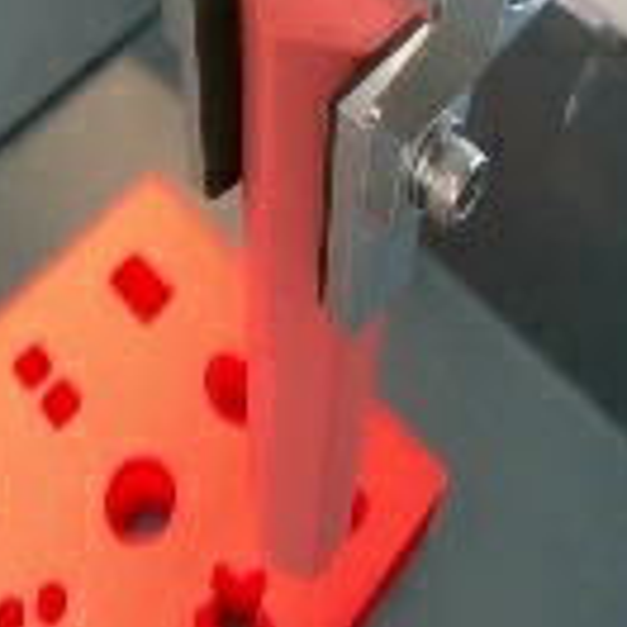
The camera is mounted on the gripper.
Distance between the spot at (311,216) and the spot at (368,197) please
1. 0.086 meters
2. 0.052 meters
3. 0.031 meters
3.

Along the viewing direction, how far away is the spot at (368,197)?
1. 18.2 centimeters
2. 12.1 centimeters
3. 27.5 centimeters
2.

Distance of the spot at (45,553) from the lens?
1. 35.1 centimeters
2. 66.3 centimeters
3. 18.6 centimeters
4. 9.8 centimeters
1.

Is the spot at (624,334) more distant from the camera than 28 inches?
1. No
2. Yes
1.

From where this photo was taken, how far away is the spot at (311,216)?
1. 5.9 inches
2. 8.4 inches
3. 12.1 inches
1.

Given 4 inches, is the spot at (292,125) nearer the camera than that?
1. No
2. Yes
1.

